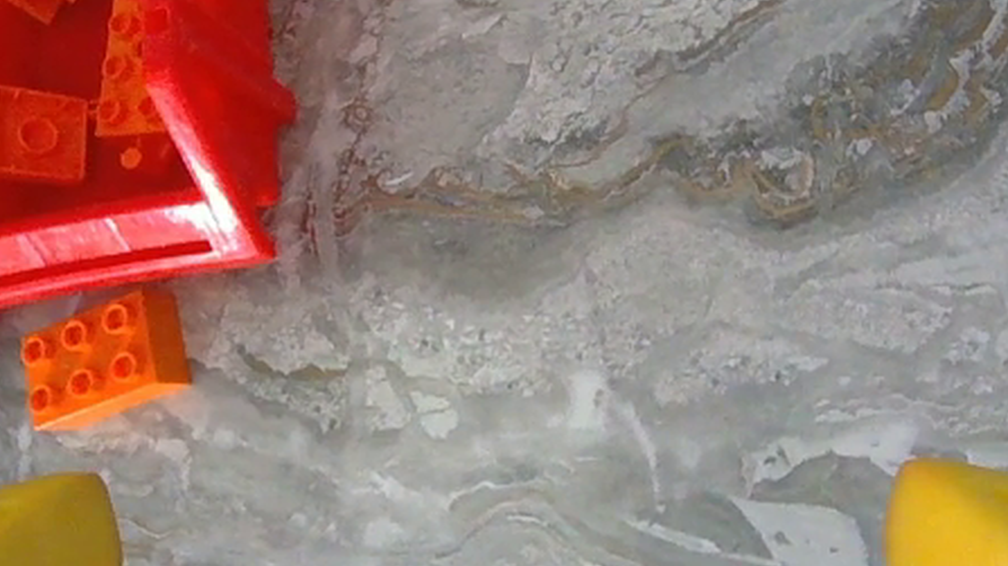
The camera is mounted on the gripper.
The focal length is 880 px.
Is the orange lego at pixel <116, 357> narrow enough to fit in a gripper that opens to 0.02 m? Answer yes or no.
No

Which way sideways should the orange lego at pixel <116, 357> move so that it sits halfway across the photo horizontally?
Right

